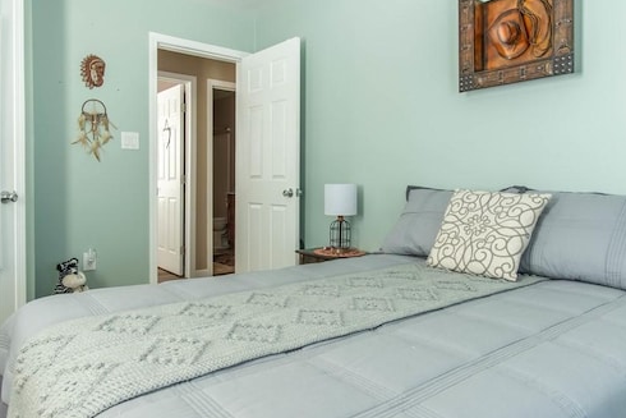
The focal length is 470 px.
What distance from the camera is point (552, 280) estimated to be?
6.12 feet

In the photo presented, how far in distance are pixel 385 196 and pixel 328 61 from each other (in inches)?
44.0

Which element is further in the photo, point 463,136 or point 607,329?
point 463,136

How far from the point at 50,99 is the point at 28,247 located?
105 cm

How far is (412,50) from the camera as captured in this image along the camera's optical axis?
291cm

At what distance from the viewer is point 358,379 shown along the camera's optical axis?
3.02ft

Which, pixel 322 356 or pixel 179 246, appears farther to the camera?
pixel 179 246

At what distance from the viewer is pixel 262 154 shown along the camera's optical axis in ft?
12.5

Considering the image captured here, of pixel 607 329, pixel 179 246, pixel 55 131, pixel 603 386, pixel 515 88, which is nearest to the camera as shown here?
pixel 603 386

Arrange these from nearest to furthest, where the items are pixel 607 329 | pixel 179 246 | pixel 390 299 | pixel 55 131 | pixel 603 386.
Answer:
1. pixel 603 386
2. pixel 607 329
3. pixel 390 299
4. pixel 55 131
5. pixel 179 246

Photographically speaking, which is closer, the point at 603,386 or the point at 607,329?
the point at 603,386

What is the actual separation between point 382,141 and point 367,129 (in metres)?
0.16

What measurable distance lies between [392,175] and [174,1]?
2.19 m

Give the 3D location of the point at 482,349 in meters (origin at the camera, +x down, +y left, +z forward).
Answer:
(0.32, -0.39, 1.08)

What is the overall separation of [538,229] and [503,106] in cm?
80

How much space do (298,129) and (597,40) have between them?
193 cm

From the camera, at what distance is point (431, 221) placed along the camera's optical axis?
2328 millimetres

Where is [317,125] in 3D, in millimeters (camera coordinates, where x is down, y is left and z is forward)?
(-626, -32, 3626)

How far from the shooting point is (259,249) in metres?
3.85

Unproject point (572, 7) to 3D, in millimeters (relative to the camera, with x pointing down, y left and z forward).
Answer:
(-885, -1142, 2152)

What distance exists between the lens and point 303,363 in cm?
99

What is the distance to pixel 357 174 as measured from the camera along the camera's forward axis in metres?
3.30

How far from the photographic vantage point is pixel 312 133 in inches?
145
